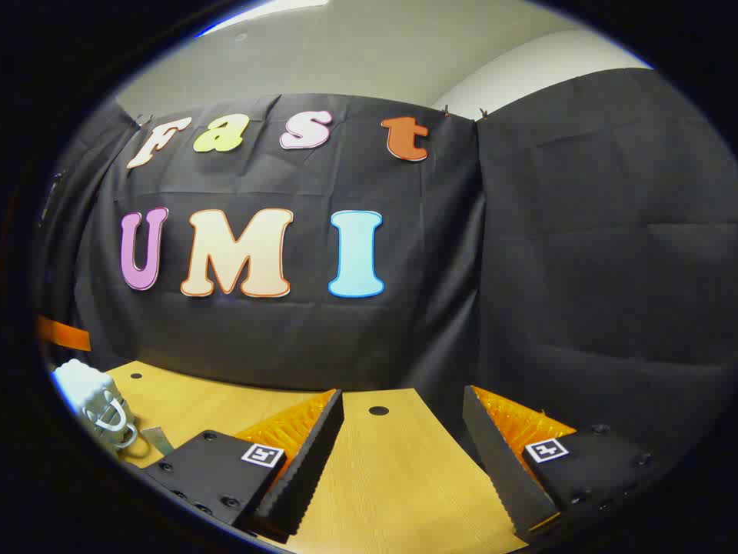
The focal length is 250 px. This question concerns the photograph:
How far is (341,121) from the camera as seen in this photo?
889 millimetres

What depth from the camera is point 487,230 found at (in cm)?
90.6

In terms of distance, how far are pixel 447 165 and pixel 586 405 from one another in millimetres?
1141

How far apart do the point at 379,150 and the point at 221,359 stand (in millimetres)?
1068

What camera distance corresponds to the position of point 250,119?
31.88 inches

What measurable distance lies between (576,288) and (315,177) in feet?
3.111

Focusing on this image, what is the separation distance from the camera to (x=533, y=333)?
0.628 metres

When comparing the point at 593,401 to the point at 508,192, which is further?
the point at 508,192

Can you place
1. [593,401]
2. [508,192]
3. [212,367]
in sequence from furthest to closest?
[508,192] > [212,367] > [593,401]

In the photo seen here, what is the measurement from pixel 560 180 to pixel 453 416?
1.093 m

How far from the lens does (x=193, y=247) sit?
2.262 feet

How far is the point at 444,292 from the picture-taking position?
87.2cm

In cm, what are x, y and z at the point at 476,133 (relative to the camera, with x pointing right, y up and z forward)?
(53.1, 87.1, 101.9)

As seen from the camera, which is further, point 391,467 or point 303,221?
point 303,221

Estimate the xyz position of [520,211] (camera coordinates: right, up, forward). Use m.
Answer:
(0.531, 0.271, 0.740)

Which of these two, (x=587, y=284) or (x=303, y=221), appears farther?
(x=303, y=221)

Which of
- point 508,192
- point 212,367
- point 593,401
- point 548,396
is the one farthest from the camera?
point 508,192

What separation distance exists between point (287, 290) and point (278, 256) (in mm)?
126

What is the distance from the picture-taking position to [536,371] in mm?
581

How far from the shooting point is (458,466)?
13.66 inches

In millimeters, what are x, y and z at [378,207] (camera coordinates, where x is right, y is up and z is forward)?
(30, 287, 873)

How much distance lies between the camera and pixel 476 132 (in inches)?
40.16

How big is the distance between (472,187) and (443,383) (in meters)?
0.933
